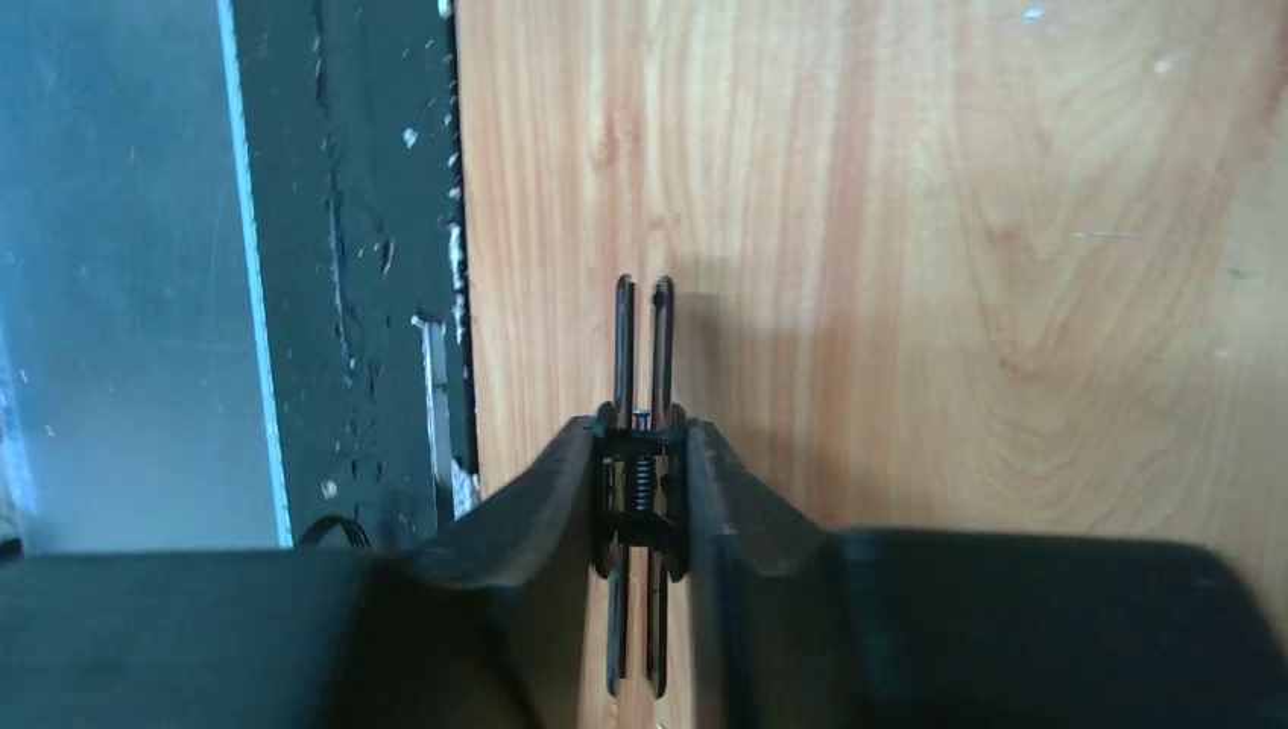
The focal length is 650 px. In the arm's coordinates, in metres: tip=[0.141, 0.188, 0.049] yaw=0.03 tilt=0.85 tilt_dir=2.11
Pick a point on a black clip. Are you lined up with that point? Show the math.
Black clip: pixel (641, 436)
Where the gripper would land if lowered straight down: (690, 403)
Error right in the image ≈ 0.012 m (measured parallel to the ground, though from here the point appears left of the landing spot)
Error up in the image ≈ 0.004 m
Image right, in the arm's axes = (cos(yaw), sin(yaw)) = (cos(0.03), sin(0.03)) = (1.000, 0.030)
Image up, in the arm's axes = (-sin(yaw), cos(yaw)) = (-0.030, 1.000)
Move = error right × image right + error up × image up = 0.012 × (1.000, 0.030) + 0.004 × (-0.030, 1.000) = (0.012, 0.004) m
Goal = tip + move = (0.141, 0.188) + (0.012, 0.004) = (0.153, 0.192) m
Distance to move = √(0.012² + 0.004²) = 0.013 m
Lined up (within 0.02 m)? 0.013 < 0.02, so yes
